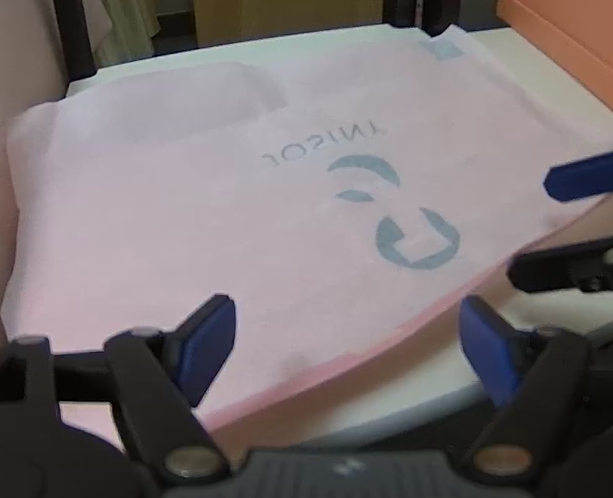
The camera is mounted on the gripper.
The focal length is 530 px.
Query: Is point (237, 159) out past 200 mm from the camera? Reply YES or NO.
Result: YES
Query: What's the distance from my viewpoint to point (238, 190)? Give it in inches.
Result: Looks like 12.0 in.
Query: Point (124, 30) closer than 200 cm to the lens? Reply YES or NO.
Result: YES
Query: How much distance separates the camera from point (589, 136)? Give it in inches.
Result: Approximately 13.4 in.
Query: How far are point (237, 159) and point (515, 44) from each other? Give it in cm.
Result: Around 30.7 cm, point to point.
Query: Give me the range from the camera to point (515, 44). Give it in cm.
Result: It's roughly 45.1 cm from the lens.
